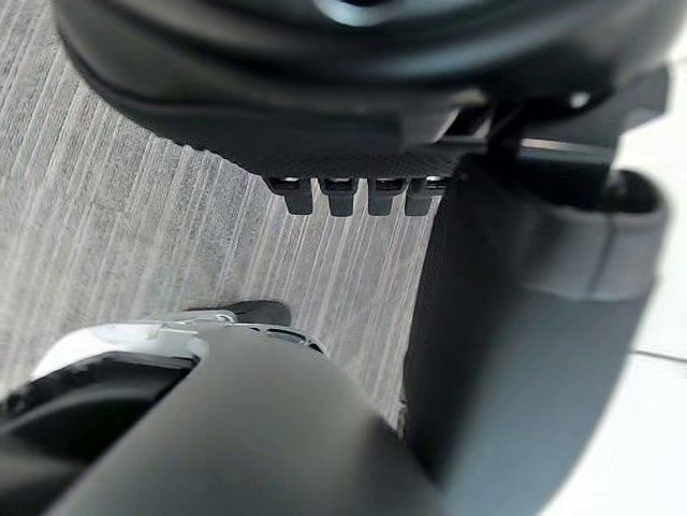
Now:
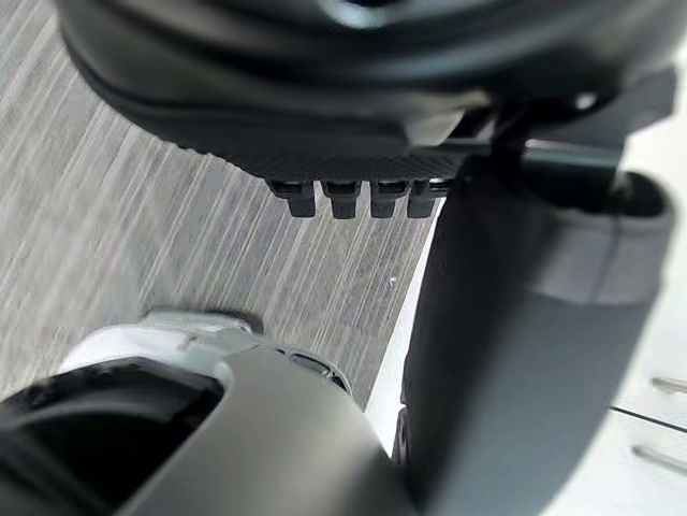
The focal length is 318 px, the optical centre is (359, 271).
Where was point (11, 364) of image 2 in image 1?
hidden
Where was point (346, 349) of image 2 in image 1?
[395, 338]
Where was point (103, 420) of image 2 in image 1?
on the gripper
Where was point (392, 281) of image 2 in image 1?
hidden
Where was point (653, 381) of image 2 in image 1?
out of view
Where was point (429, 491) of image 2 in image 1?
on the gripper
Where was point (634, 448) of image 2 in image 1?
out of view
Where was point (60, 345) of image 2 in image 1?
hidden
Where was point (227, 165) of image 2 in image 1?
hidden
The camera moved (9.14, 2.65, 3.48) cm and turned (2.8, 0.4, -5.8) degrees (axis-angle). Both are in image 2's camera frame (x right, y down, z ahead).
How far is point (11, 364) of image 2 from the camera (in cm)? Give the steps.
Same point in image 1: hidden, so can't triangulate
Depth by eye ~ 51.0 cm
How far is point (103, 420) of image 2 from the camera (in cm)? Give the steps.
Same point in image 1: it moves with the camera, so can't triangulate
Depth by eye ~ 6.7 cm
